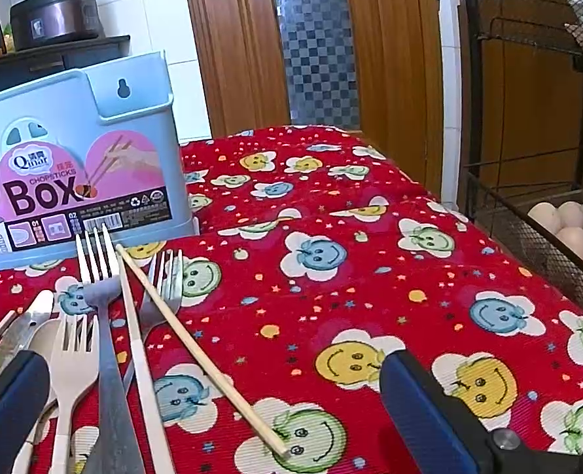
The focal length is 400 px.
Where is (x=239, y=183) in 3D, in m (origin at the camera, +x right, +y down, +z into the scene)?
(-0.049, -0.051, 0.381)

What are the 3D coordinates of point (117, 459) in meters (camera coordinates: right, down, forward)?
(-0.060, 0.083, 0.121)

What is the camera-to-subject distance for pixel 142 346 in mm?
171

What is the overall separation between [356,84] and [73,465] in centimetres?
139.7

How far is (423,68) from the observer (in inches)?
50.16

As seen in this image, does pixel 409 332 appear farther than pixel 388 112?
No

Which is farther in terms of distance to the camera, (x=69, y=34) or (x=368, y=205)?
(x=69, y=34)

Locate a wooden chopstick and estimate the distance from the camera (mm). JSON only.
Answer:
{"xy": [205, 361], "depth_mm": 161}

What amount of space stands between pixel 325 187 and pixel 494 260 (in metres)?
0.169

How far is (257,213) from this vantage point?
0.321 m

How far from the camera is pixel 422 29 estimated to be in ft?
3.965

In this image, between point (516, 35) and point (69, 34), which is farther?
point (69, 34)

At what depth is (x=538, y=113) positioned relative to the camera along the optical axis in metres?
0.722

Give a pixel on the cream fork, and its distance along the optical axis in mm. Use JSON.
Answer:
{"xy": [68, 407], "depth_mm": 137}

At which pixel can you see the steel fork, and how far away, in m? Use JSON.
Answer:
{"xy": [110, 368], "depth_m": 0.164}

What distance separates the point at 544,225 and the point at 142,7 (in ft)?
4.735

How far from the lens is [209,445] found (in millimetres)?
129

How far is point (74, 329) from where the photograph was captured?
183 mm

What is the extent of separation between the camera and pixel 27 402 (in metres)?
0.082

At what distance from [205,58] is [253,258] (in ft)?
4.163
